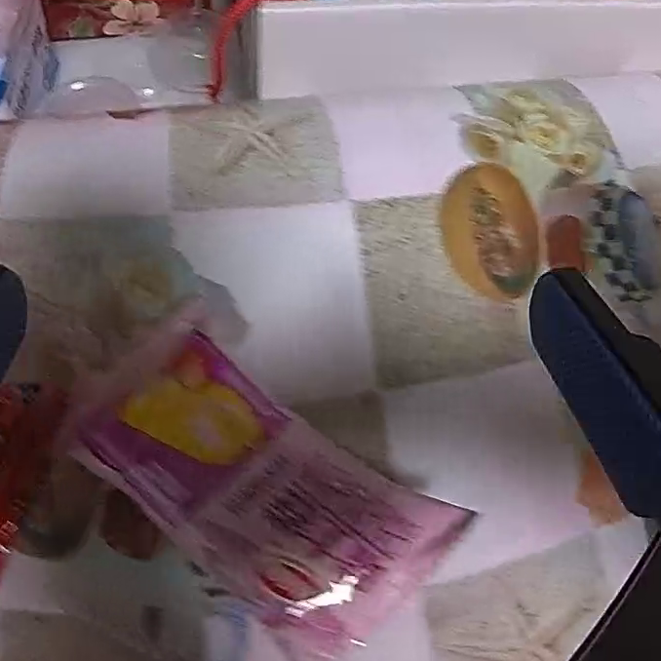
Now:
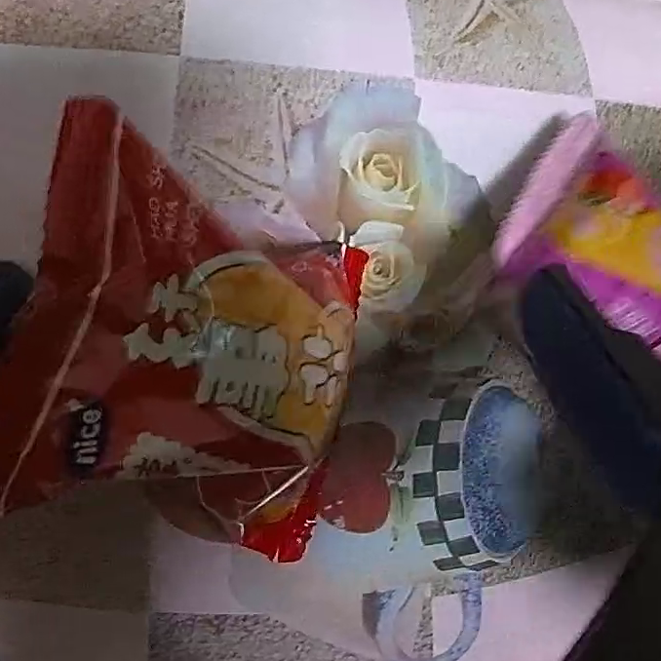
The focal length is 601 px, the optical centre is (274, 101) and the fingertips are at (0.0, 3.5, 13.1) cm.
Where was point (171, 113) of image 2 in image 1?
out of view
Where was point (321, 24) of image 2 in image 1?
[98, 182]
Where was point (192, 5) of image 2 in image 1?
[6, 180]
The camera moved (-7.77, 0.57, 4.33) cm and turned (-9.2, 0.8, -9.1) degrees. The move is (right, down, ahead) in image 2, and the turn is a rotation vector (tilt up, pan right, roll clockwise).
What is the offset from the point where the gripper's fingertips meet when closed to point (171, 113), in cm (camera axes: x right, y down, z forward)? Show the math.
Match in image 1: out of view, so can't triangulate
Estimated depth ~ 14.3 cm
Right of the camera = (x - centre x) * depth / focal length = (171 - 274) * 14.3 / 601 = -2.5 cm
Down from the camera = (y - centre y) * depth / focal length = (113 - 101) * 14.3 / 601 = 0.3 cm
From the fingertips = (right, down, depth) - fingertips = (-2.5, 0.3, 14.3) - (0.0, 3.5, 13.1) = (-2.5, -3.2, 1.2) cm
Is that point where the fingertips would close? no
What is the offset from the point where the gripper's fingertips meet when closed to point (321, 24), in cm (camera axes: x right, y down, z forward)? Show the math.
Match in image 1: (98, 182)
Lens distortion: small
Without the rotation = (98, 182) rotated by (9.2, -0.8, 9.1) degrees = (87, 56)
Parallax in x = 87 - 321 = -234 px
Pixels from centre = 87 - 274 = -187 px
Depth = (focal length * move right - pixels from centre * move ahead) / parallax = (601 * (-7.77) - (-187) * 4.33) / (-234) = (-4669.77 - (-809.71)) / (-234) = -3860.06 / (-234) = 16.5 cm
Right of the camera = (x - centre x) * depth / focal length = (321 - 274) * 16.5 / 601 = 1.3 cm
Down from the camera = (y - centre y) * depth / focal length = (24 - 101) * 16.5 / 601 = -2.1 cm
From the fingertips = (right, down, depth) - fingertips = (1.3, -2.1, 16.5) - (0.0, 3.5, 13.1) = (1.3, -5.6, 3.4) cm
Is that point where the fingertips would close? no
